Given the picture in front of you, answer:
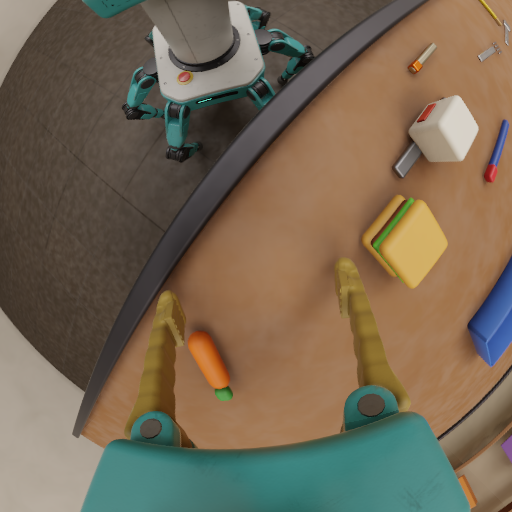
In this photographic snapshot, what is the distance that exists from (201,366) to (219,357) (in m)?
0.020

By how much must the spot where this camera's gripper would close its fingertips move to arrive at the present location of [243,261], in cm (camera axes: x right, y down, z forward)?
(-1.1, -2.5, 1.1)

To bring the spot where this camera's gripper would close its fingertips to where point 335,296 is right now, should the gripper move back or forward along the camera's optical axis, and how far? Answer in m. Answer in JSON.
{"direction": "forward", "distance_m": 0.023}

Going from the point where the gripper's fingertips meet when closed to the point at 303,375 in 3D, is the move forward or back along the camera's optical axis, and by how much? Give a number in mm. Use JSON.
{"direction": "forward", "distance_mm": 55}

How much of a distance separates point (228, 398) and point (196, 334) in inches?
3.37

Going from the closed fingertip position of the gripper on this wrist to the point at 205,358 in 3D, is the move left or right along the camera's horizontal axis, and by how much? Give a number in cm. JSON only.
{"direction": "left", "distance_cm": 4.8}

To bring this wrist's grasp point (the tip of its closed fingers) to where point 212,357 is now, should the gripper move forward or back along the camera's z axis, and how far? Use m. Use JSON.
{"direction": "forward", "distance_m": 0.019}

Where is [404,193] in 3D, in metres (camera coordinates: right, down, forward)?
(0.135, -0.057, 0.167)

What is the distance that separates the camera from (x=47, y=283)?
1.093m

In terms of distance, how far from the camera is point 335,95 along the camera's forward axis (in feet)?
0.466

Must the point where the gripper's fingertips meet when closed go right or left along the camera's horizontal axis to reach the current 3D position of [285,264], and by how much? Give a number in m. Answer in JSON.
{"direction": "right", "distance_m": 0.024}

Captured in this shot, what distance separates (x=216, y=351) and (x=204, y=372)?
27 millimetres

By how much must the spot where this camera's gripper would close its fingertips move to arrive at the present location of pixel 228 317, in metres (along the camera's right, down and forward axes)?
(-0.026, 0.028, 0.028)

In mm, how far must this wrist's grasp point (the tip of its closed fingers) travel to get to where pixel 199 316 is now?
67

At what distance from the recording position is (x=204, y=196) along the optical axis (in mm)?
154

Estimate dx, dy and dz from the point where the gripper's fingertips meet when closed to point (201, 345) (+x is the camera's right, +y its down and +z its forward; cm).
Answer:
(-5.0, 5.2, 1.2)

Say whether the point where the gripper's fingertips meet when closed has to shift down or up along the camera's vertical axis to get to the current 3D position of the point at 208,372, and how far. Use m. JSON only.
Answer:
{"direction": "down", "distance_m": 0.085}

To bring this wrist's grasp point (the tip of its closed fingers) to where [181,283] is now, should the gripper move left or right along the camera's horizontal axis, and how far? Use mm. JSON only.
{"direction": "left", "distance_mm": 67}

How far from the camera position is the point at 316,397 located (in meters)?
0.245

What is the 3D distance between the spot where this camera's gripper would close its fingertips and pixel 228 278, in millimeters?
30
